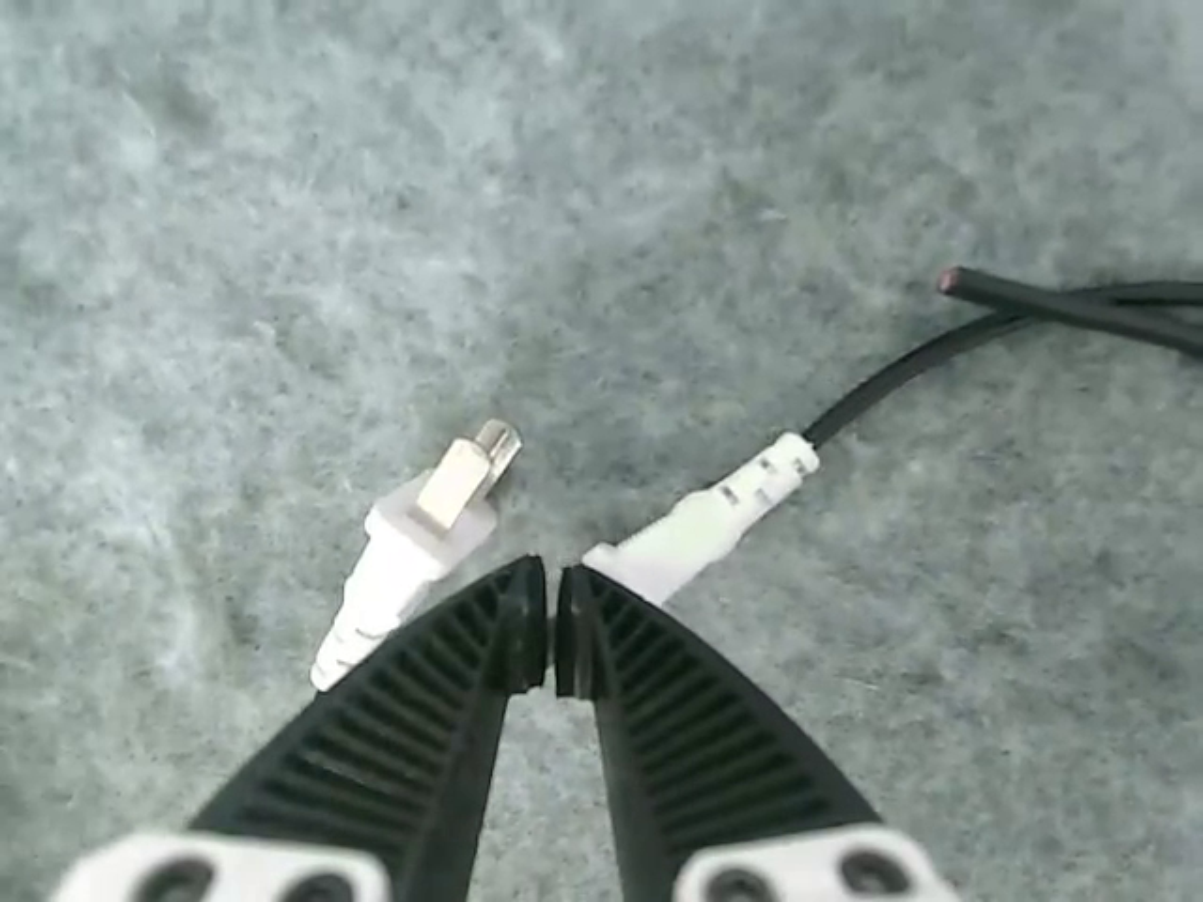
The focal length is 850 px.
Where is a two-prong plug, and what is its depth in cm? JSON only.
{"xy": [418, 530], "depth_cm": 12.7}
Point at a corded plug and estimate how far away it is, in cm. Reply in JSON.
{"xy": [700, 527], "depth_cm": 12.7}
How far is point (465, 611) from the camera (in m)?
0.112
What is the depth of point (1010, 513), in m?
0.138
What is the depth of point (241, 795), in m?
0.082
